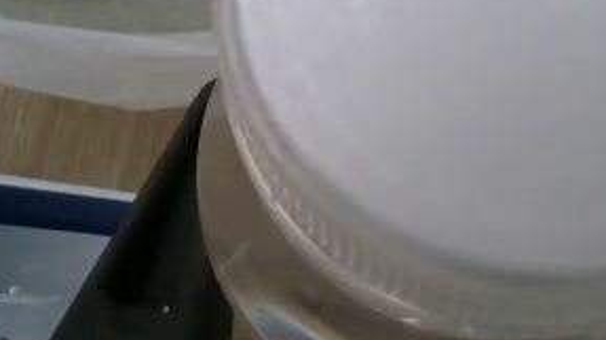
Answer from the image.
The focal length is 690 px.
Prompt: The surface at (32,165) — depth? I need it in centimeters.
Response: 26.1

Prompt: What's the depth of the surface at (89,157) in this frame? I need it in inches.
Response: 10.8

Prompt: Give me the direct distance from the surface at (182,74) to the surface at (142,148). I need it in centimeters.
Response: 7.0

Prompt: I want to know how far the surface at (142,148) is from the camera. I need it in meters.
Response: 0.286

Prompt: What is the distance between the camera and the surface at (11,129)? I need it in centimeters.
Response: 25.9

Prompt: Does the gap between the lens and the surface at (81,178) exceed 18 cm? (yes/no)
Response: Yes.

